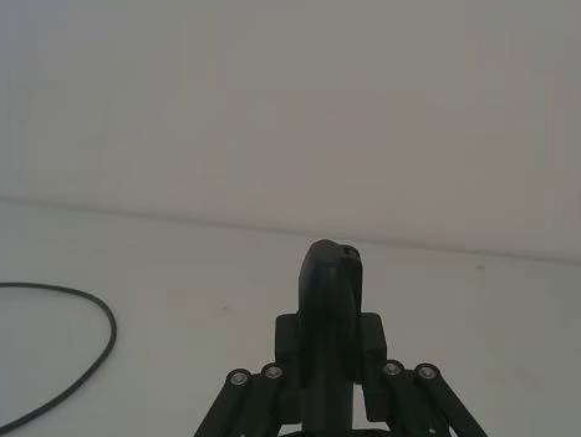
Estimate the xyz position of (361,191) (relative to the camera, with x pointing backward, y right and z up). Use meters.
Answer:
(-0.572, 0.083, 0.032)

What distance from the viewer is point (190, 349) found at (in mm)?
416

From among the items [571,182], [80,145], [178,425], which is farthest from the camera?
[80,145]

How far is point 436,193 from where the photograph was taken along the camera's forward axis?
55.5cm

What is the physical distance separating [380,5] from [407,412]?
44.8 cm

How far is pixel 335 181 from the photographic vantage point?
574mm

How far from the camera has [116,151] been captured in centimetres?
61.8

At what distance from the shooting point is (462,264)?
538mm

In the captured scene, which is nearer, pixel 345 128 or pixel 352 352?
pixel 352 352

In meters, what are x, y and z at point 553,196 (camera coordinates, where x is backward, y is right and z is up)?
(-0.528, 0.289, 0.025)

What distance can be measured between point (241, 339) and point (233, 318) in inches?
1.26

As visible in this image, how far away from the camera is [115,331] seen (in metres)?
0.434

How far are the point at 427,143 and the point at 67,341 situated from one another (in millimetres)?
405

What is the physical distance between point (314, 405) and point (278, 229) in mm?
467

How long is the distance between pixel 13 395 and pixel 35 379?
0.019m

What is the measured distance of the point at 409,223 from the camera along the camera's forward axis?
1.890ft

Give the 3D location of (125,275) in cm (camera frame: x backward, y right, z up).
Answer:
(-51.8, -17.3, -6.0)

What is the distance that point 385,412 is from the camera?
0.141 metres

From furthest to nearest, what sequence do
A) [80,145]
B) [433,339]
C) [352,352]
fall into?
[80,145]
[433,339]
[352,352]

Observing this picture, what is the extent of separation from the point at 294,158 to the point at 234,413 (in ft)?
1.509

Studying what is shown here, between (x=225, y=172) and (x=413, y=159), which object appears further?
(x=225, y=172)

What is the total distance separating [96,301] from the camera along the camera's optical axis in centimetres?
47.5

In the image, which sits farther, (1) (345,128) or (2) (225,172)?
(2) (225,172)
